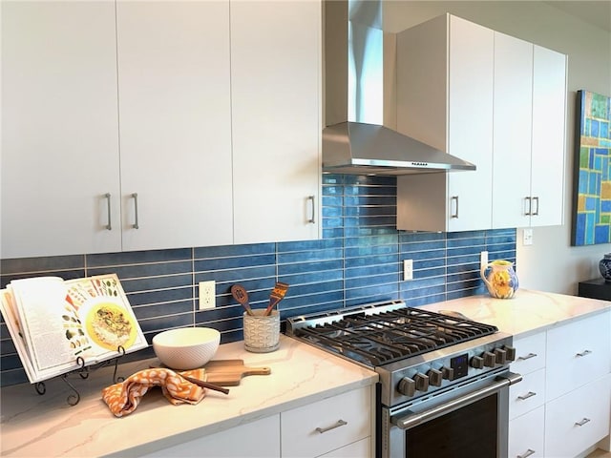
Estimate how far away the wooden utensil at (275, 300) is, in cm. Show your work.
Endpoints: (284, 282), (266, 315)
Actual size ≈ 15.5 cm
Size in pixels = √((284 − 266)² + (315 − 282)²) = 38 px
Focal length ≈ 470 px
Distance from the camera = focal length × actual size / size in pixels = 470 × 15.5 / 38 = 191.7 cm
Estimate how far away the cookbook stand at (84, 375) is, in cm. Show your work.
Endpoints: (37, 394), (123, 347)
Actual size ≈ 32.2 cm
Size in pixels = √((123 − 37)² + (394 − 347)²) = 98 px
Distance from the camera = focal length × actual size / size in pixels = 470 × 32.2 / 98 = 154.4 cm
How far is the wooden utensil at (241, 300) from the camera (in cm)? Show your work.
Endpoints: (232, 285), (252, 314)
Actual size ≈ 14.9 cm
Size in pixels = √((252 − 232)² + (314 − 285)²) = 35 px
Distance from the camera = focal length × actual size / size in pixels = 470 × 14.9 / 35 = 200.1 cm
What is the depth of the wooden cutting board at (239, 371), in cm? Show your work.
Endpoints: (204, 374), (271, 370)
Actual size ≈ 23.6 cm
Size in pixels = √((271 − 204)² + (374 − 370)²) = 67 px
Distance from the camera = focal length × actual size / size in pixels = 470 × 23.6 / 67 = 165.6 cm
